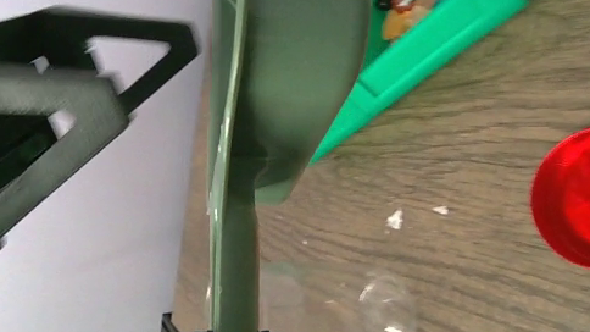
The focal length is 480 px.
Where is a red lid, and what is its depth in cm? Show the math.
Location: (577, 187)
Edge pixels: (576, 134), (576, 263)
Apparent span = 263 - 134 = 129 px
Actual span ~ 6.0 cm
Depth = focal length * actual span / apparent span = 480 * 6.0 / 129 = 22.3 cm
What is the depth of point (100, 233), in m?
0.815
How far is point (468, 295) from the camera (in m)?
0.283
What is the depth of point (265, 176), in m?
0.100
